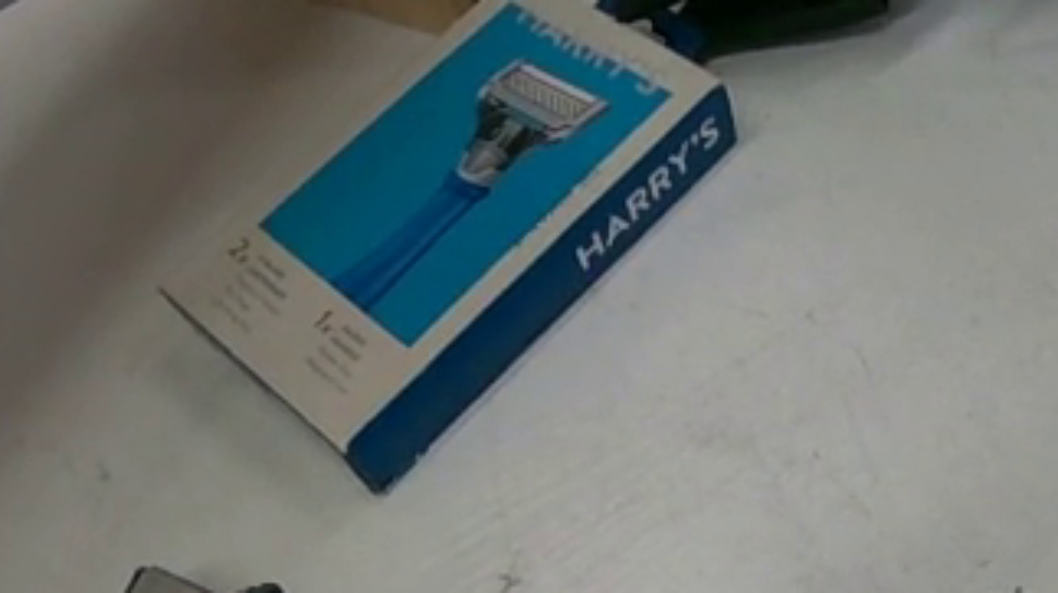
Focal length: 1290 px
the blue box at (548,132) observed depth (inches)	18.3
